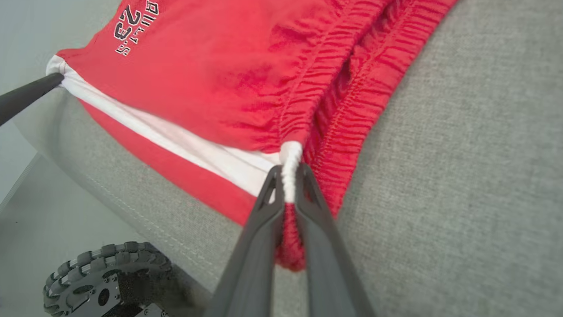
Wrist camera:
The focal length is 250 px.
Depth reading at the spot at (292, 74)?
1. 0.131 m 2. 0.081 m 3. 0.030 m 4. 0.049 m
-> 1
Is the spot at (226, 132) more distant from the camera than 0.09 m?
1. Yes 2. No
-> 1
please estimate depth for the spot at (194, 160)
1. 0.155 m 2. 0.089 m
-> 1
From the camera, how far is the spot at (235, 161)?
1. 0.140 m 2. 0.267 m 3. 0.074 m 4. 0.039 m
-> 1
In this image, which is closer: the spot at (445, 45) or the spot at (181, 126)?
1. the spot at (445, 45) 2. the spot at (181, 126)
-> 1
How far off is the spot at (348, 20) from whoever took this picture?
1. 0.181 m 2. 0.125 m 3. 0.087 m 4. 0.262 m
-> 2
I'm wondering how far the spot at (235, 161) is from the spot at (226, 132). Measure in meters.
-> 0.017 m.
